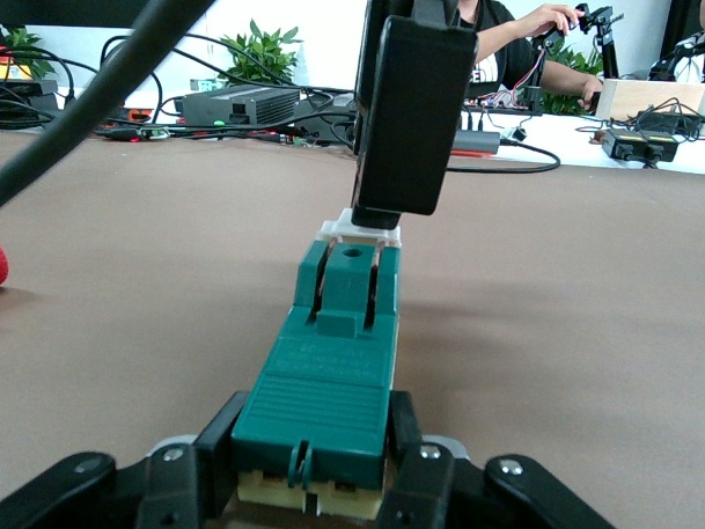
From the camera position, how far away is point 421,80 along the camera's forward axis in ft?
0.488

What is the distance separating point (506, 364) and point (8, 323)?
23.9 centimetres

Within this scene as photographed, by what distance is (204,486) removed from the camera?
113 mm

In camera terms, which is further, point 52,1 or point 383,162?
point 52,1

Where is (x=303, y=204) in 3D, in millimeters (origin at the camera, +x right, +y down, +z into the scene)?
(-43, -54, 400)

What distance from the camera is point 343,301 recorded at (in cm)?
17.8

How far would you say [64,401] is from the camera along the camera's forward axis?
0.173m

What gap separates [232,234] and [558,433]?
250 mm

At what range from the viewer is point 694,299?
0.264 metres

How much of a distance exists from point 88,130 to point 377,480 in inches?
4.76

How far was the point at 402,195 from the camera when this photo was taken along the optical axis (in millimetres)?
169

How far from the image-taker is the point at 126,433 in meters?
0.159

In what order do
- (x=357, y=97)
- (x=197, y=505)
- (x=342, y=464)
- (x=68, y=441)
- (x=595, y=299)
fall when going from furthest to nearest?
1. (x=595, y=299)
2. (x=357, y=97)
3. (x=68, y=441)
4. (x=342, y=464)
5. (x=197, y=505)

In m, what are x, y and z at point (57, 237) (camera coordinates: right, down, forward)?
(-0.207, -0.019, 0.314)

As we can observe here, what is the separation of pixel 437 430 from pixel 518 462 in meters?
0.060

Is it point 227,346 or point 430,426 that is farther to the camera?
point 227,346

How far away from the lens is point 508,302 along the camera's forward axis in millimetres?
254

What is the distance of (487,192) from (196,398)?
1.199 ft

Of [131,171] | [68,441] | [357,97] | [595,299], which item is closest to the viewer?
[68,441]

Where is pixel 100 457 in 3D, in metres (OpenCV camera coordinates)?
(-0.063, 0.048, 0.112)

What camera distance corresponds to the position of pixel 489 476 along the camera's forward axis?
0.106 m

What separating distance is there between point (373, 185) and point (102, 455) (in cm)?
11.8

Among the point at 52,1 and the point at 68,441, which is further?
the point at 52,1
